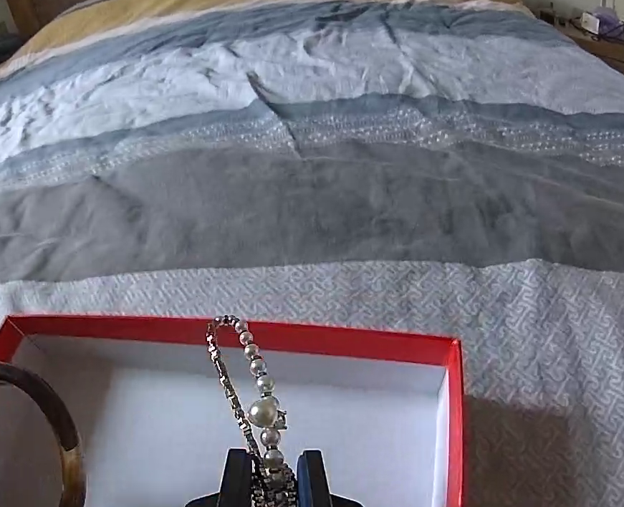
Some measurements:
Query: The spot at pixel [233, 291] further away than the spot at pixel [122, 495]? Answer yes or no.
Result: Yes.
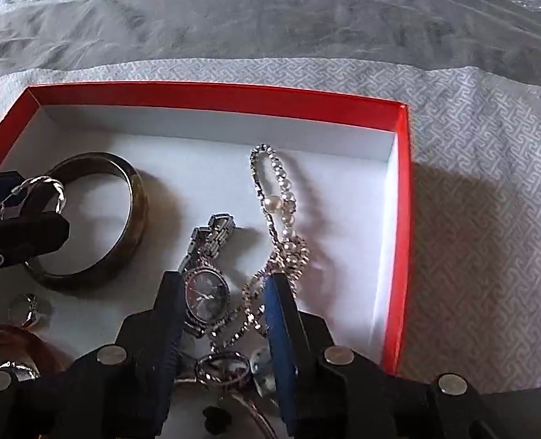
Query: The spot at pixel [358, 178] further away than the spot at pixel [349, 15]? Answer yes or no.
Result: No.
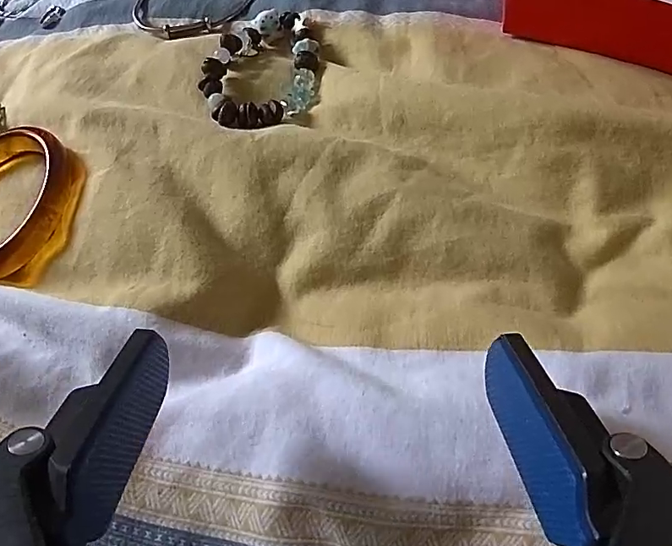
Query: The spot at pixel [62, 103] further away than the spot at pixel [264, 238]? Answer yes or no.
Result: Yes.
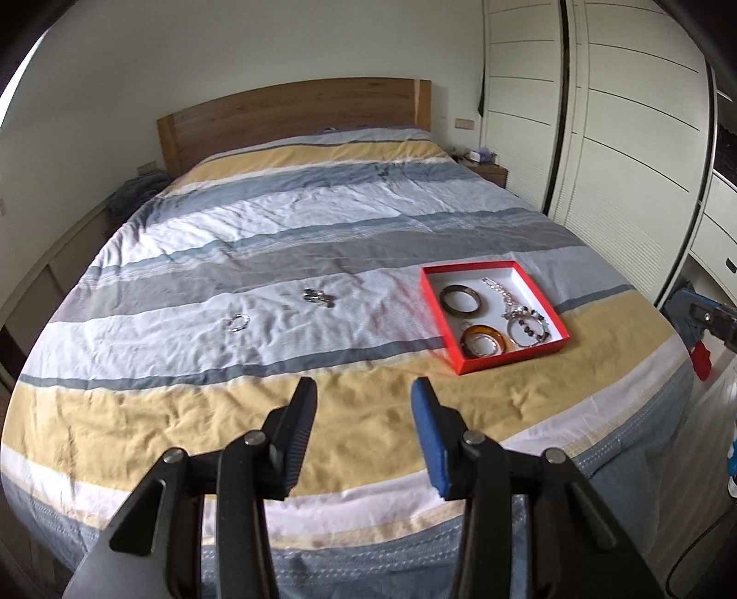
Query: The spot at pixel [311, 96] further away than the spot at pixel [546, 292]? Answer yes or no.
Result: Yes.
